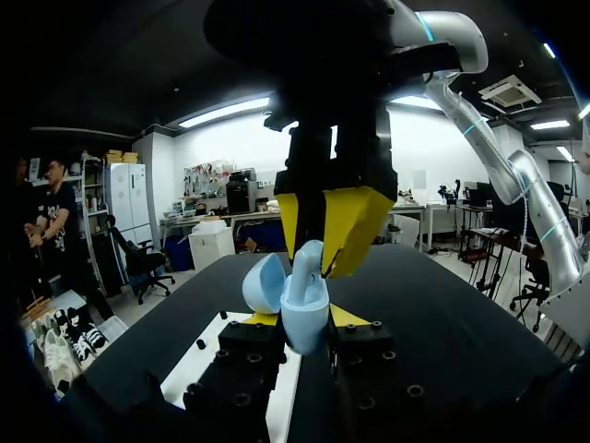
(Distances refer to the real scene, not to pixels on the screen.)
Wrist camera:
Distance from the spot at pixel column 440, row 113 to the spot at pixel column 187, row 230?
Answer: about 5262 millimeters
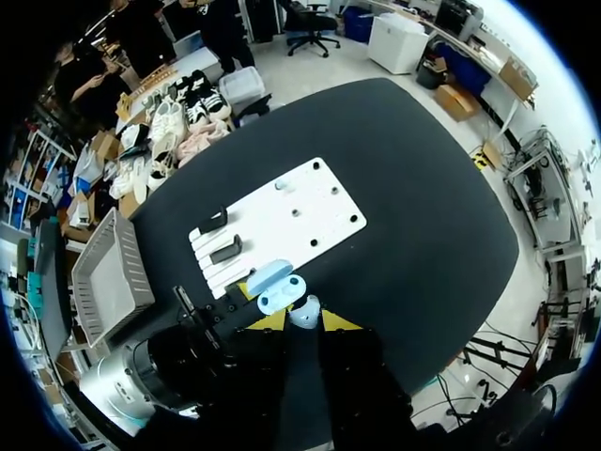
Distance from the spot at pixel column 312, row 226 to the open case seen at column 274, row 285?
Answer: about 172 millimeters
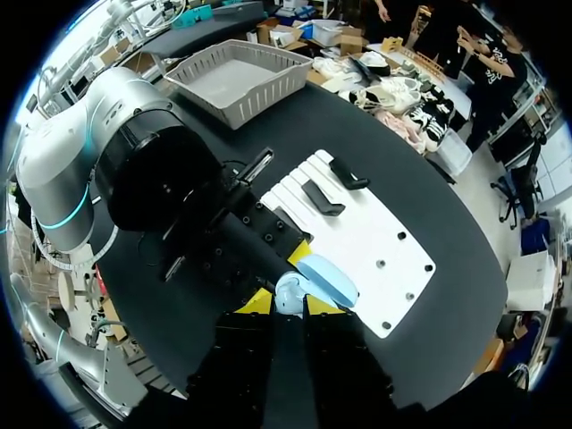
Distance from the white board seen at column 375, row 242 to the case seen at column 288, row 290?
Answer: about 208 millimeters
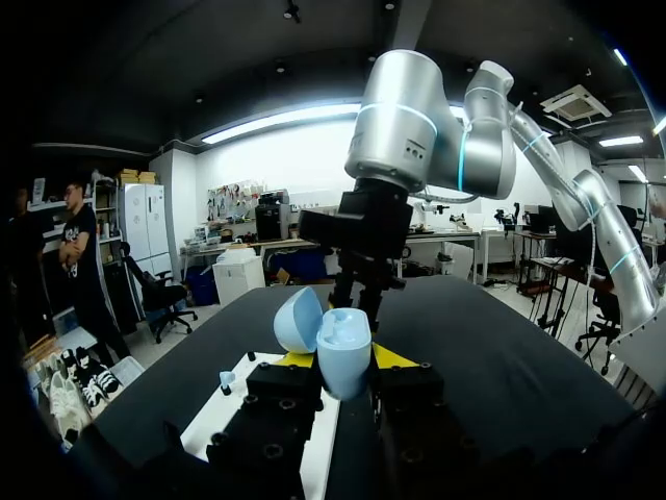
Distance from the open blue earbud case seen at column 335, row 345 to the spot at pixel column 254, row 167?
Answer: about 3607 millimeters
